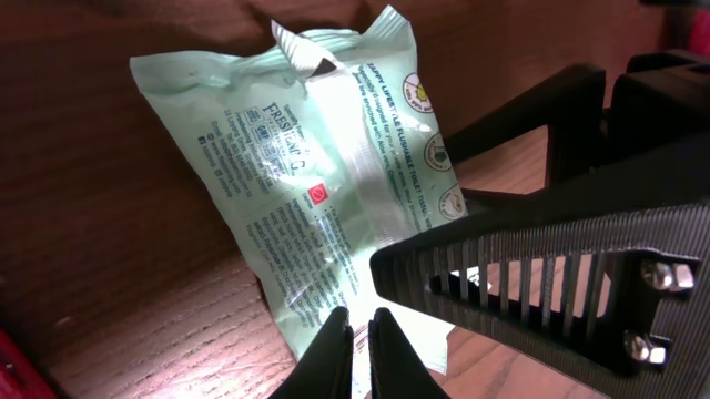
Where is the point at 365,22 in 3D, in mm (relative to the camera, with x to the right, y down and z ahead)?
(3, -68, 137)

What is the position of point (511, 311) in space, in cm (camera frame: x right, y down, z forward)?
(3.9, 2.9, 9.1)

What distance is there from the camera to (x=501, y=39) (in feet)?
0.591

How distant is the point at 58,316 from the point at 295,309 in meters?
0.061

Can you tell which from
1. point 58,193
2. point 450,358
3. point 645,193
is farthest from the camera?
point 450,358

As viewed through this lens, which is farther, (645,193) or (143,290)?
(143,290)

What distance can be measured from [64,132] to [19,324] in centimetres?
4.8

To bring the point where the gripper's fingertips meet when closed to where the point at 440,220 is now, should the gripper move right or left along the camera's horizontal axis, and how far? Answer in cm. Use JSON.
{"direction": "right", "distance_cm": 2.9}

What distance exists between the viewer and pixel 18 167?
8.6cm

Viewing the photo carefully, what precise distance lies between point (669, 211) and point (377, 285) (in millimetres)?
67

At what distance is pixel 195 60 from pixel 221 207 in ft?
0.136

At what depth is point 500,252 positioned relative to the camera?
0.261 feet

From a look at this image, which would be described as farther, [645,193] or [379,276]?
[379,276]

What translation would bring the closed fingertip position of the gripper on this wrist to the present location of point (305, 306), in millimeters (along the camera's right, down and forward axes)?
(-15, -1, 15)

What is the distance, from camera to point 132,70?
9.4 centimetres

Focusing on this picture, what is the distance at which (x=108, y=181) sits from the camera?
9.6 cm

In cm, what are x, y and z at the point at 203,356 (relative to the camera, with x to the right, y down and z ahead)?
(-4.7, 4.8, 10.9)

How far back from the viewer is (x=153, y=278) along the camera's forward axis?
10.2cm

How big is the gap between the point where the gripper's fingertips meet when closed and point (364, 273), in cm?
2.2

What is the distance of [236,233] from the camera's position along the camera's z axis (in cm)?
10.3

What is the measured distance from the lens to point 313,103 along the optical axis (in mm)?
100

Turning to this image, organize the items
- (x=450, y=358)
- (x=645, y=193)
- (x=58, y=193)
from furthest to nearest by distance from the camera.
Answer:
(x=450, y=358) > (x=58, y=193) > (x=645, y=193)

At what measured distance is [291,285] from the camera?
108 mm

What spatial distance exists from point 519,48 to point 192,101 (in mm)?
169

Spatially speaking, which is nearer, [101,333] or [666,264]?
[666,264]

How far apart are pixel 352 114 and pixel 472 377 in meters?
0.145

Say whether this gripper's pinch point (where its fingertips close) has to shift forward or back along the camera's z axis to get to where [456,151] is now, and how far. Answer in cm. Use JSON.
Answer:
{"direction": "forward", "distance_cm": 3.8}
